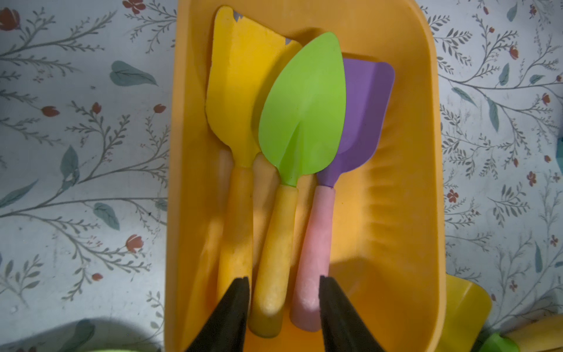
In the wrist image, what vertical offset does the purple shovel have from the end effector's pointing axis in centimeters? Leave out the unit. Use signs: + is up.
8.3
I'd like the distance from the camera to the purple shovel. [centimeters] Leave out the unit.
16.0
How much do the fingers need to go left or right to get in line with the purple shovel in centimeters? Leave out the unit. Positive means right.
7.3
